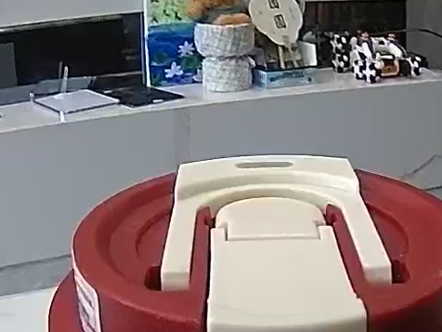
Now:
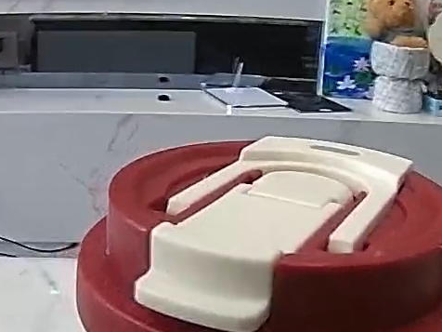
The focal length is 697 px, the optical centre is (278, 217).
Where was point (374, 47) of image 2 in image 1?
[197, 30]
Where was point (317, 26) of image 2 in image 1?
[135, 17]
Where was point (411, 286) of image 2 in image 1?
moved
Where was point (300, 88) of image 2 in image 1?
[129, 83]
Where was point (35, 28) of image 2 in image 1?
out of view
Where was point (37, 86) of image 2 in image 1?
out of view
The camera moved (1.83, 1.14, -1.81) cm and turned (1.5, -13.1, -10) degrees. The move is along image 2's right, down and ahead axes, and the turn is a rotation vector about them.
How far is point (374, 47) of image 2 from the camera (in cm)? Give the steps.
Same point in image 1: (197, 30)
Lens distortion: too large to triangulate
Depth: about 151.5 cm
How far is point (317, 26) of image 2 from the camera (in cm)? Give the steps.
Same point in image 1: (135, 17)
Lens distortion: too large to triangulate
Depth: about 160.7 cm
